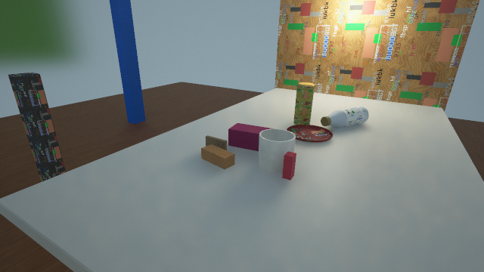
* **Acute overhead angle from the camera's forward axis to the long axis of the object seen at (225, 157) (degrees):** 49 deg
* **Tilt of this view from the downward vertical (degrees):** 68 deg
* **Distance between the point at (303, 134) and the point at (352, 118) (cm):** 17.7 centimeters
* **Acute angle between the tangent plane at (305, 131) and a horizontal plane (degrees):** 2 deg
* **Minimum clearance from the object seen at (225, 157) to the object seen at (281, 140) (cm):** 5.3 centimeters
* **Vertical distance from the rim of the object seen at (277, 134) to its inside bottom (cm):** 6.8 centimeters
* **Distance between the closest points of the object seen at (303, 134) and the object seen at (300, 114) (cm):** 1.1 centimeters
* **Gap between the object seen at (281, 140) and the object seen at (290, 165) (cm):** 0.5 centimeters
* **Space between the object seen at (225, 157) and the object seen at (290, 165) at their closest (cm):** 11.3 centimeters
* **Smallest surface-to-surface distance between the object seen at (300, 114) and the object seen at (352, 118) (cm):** 3.7 centimeters
